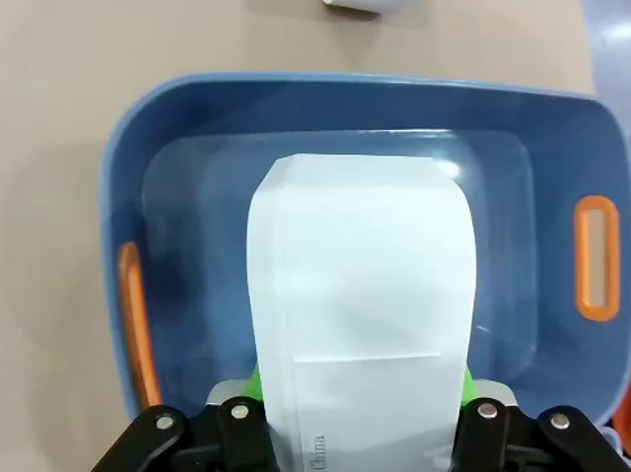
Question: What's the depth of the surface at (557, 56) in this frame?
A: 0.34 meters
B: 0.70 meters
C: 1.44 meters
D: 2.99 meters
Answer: A

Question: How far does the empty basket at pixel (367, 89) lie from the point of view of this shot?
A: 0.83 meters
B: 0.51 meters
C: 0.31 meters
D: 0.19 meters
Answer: D

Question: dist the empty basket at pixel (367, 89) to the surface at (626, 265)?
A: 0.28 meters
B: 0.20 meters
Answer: B

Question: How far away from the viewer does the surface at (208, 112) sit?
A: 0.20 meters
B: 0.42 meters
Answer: A

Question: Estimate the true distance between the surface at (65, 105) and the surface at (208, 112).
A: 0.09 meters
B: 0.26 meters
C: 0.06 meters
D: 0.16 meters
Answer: A

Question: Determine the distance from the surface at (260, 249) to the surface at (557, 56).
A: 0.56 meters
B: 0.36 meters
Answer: B

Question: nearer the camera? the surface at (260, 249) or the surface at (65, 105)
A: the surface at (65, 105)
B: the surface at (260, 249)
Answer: B

